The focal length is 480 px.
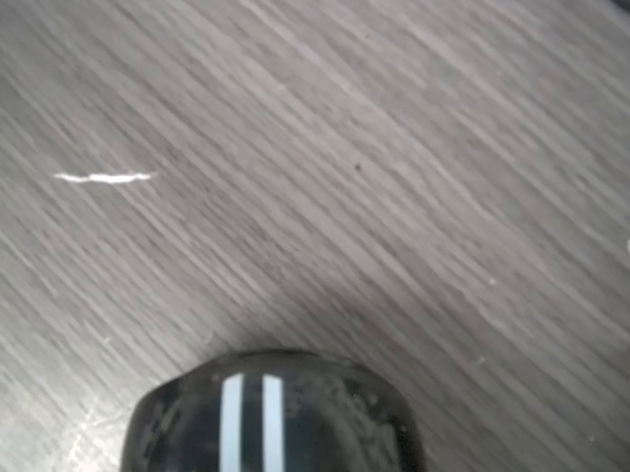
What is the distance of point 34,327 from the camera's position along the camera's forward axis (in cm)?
10.8

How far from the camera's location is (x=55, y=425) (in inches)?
4.17

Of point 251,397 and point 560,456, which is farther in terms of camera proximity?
point 560,456

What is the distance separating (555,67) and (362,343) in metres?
0.067

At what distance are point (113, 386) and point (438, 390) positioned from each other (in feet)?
0.236

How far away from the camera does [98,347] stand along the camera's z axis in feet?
0.349

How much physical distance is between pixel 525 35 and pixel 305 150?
51mm

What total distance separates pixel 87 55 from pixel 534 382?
120 mm

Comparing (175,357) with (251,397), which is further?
(175,357)

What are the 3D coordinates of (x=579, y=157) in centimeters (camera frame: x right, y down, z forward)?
(5.4, -1.4, 10.0)

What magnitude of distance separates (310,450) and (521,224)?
0.061 meters

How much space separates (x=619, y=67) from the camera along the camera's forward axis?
0.332 ft

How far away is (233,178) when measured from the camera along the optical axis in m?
0.107

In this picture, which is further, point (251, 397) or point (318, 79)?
point (318, 79)

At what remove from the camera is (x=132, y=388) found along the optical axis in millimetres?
105

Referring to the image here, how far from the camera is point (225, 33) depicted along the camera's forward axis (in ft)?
0.360

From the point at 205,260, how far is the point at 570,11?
91mm

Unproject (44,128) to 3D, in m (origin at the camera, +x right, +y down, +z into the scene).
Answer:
(-0.064, -0.023, 0.112)

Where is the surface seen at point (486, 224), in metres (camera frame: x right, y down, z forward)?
(0.035, -0.002, 0.101)

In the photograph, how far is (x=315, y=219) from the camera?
0.104 meters

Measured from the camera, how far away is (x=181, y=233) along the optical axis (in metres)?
0.107
